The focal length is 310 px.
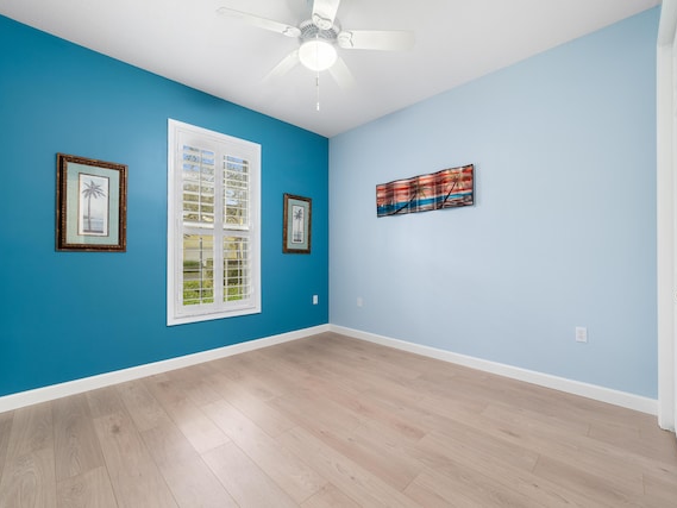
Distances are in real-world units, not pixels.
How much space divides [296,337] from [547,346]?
2.64 m

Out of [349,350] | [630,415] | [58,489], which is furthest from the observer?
[349,350]

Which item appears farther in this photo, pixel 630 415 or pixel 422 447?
pixel 630 415

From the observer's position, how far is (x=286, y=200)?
3.77m

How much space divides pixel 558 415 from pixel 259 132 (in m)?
3.71

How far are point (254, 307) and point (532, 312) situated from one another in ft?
8.90

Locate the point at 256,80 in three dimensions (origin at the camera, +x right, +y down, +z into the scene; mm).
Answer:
(-767, -1625, 2859)

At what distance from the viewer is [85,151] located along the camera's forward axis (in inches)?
93.7

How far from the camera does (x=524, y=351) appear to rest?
2562 millimetres

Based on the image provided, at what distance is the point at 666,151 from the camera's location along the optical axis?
6.03 feet

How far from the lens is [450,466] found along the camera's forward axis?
152 cm

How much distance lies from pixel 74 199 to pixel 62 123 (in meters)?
0.57

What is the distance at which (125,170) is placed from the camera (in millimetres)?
2559

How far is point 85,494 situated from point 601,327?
317 cm

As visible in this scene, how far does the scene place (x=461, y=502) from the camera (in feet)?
4.27

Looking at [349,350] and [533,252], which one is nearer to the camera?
[533,252]

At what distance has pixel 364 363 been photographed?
301 cm

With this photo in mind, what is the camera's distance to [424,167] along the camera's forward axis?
3.24 m

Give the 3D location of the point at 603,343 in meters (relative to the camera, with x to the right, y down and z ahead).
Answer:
(1.90, 0.64, 2.20)

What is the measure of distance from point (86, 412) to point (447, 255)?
10.3ft

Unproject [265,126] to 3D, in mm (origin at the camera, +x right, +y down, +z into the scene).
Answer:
(-848, -1491, 3580)

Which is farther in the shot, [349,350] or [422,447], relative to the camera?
[349,350]

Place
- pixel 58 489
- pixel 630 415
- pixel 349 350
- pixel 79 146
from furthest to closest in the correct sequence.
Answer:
pixel 349 350 > pixel 79 146 > pixel 630 415 > pixel 58 489
